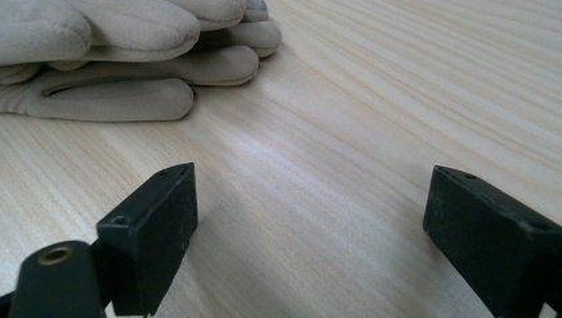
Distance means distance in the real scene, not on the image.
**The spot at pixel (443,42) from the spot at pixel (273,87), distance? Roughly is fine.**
Just about 89 mm.

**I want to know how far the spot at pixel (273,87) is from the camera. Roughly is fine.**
Somewhere near 134 mm.

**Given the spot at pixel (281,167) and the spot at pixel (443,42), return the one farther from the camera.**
The spot at pixel (443,42) is more distant.

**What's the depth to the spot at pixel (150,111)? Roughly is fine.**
Approximately 122 mm.

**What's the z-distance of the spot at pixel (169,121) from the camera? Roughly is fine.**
Approximately 126 mm.

